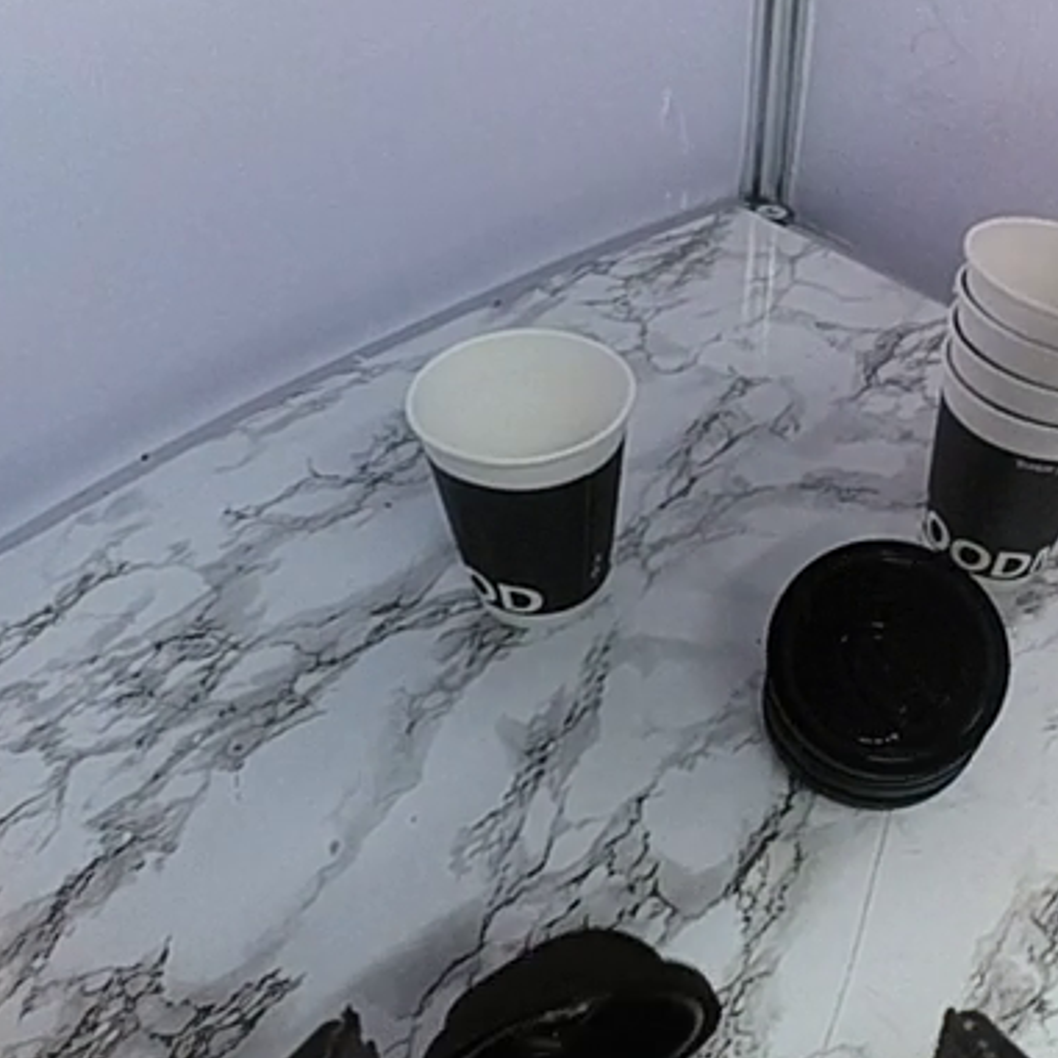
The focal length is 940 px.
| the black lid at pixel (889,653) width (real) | 91 mm |
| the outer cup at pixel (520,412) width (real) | 75 mm |
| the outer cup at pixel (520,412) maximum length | 117 mm |
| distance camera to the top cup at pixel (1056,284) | 334 mm |
